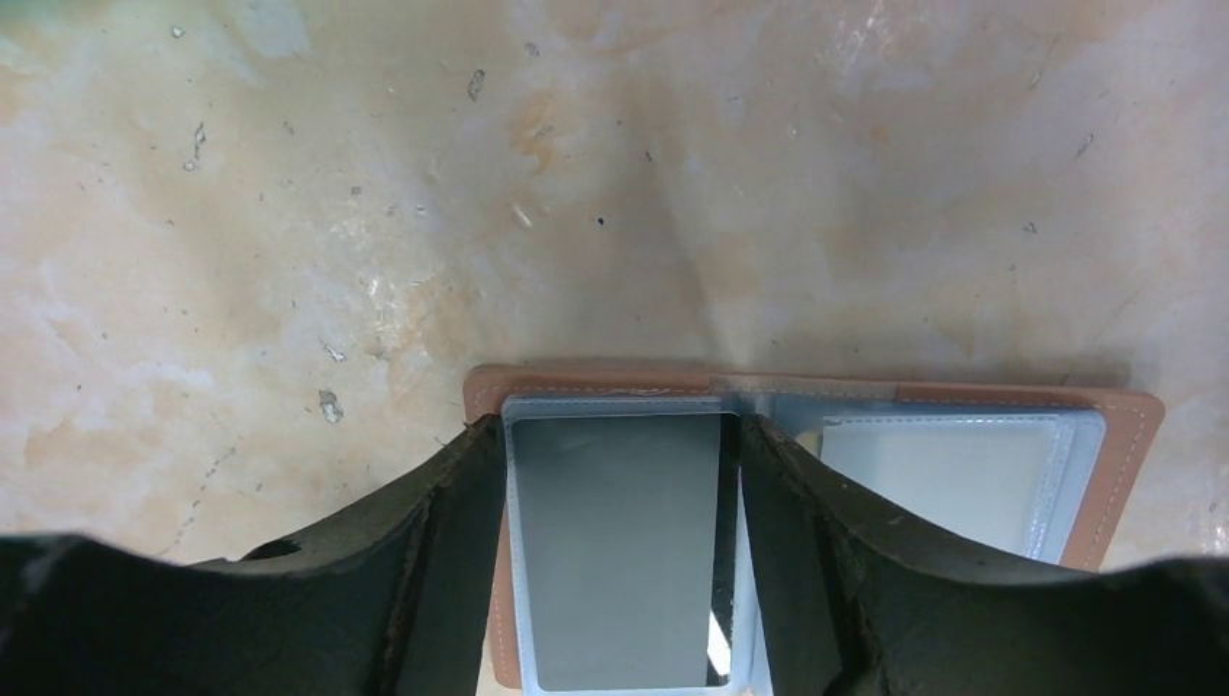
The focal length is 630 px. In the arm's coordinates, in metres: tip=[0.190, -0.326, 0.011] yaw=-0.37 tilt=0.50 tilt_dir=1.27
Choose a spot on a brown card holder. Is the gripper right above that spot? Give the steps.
Brown card holder: pixel (1132, 412)
Going straight down, the gripper lands at: (625, 429)
Gap right in the image ≈ 0.120 m
Gap up in the image ≈ 0.006 m
Image right, in the arm's axes = (cos(yaw), sin(yaw)) = (cos(-0.37), sin(-0.37)) = (0.932, -0.362)
Image up, in the arm's axes = (-sin(yaw), cos(yaw)) = (0.362, 0.932)
Move = gap right × image right + gap up × image up = 0.120 × (0.932, -0.362) + 0.006 × (0.362, 0.932) = (0.114, -0.038) m
Goal = tip + move = (0.190, -0.326) + (0.114, -0.038) = (0.304, -0.364) m
Distance to move = √(0.114² + (-0.038)²) = 0.120 m
Lined up (within 0.02 m)? 0.120 ≥ 0.02, so no
